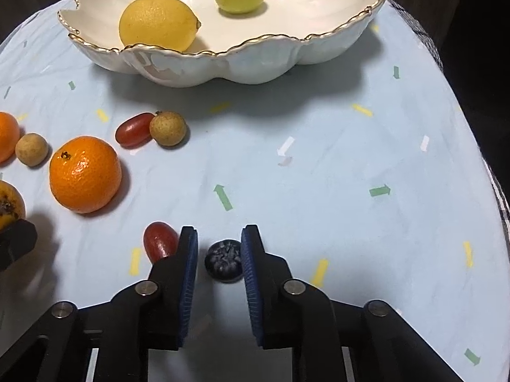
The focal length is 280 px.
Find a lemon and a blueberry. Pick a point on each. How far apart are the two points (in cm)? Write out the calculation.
Lemon: pixel (157, 22), depth ≈ 17.8 cm
Blueberry: pixel (224, 262), depth ≈ 12.8 cm
Gap across the image ≈ 15.2 cm
Depth gap = 17.8 - 12.8 = 5.0 cm
Total distance = sqrt(gap across the image^2 + depth gap^2) = sqrt(15.2^2 + 5.0^2) = 16.0 cm
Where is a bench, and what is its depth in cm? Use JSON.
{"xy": [306, 166], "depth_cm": 15.7}
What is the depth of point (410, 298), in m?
0.106
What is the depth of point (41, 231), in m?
0.156
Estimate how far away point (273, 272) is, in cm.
8.9
